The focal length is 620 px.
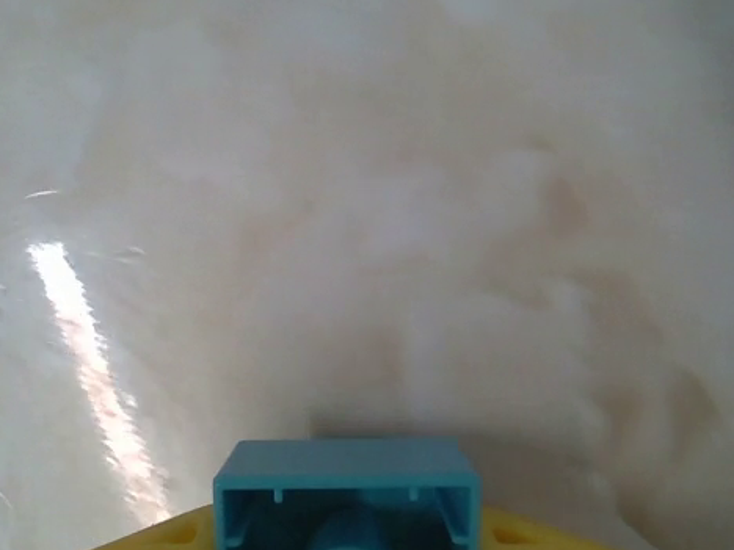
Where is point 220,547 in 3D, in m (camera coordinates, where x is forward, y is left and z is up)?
(0.073, 0.018, -0.034)

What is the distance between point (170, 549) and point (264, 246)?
5.0 cm

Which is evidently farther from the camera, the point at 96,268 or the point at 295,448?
the point at 96,268

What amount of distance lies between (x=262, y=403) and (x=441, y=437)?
3.1 centimetres

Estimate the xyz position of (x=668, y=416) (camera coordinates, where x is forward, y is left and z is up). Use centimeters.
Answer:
(9.6, -4.6, -2.2)

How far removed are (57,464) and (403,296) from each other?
2.70 inches

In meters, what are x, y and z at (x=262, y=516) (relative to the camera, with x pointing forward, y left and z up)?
(0.082, 0.014, -0.033)

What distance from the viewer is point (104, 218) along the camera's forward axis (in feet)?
0.353

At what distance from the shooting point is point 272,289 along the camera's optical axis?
104 millimetres

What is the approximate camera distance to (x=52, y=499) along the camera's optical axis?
0.105 metres

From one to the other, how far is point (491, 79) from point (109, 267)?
0.072 metres

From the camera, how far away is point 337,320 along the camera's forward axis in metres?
0.102

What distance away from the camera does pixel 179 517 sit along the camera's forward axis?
0.271 ft

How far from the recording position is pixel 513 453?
0.098 metres

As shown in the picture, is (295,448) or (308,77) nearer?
(295,448)

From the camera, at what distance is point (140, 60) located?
10.9 cm

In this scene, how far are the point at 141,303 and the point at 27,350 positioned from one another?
24 mm

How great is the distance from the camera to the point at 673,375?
3.80 inches

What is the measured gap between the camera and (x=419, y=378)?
0.329ft

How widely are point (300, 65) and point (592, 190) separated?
5.2cm
